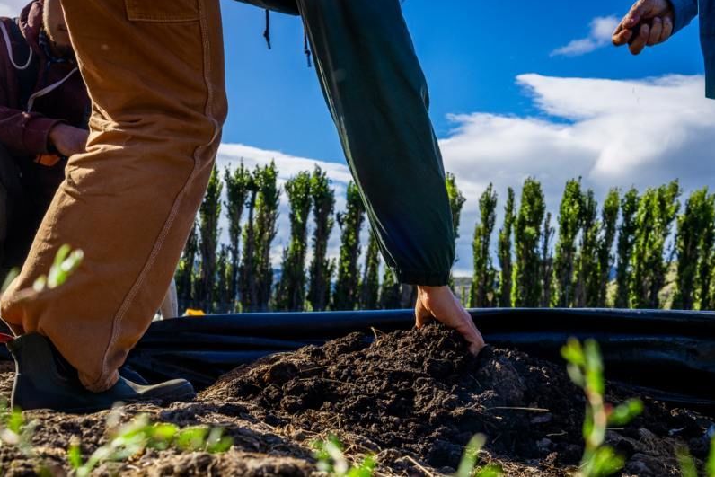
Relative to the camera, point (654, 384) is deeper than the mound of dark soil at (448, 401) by 0.4 meters.
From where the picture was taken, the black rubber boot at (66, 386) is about 1.5 meters away.
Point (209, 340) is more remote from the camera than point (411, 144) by 0.5 meters.
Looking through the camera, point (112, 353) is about 1.5 meters away.
